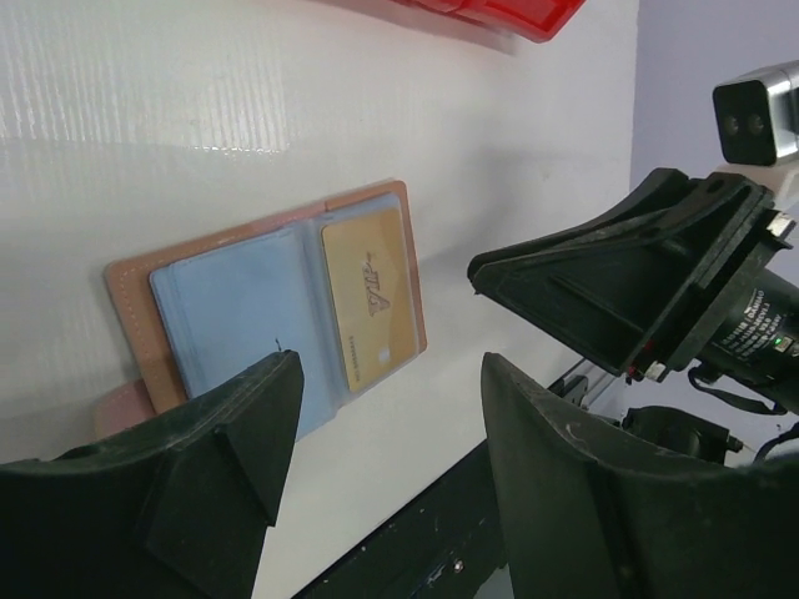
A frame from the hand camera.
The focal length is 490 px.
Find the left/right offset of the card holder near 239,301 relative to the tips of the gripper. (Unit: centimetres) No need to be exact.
6 cm to the left
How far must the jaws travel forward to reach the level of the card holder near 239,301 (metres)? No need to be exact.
about 0.04 m
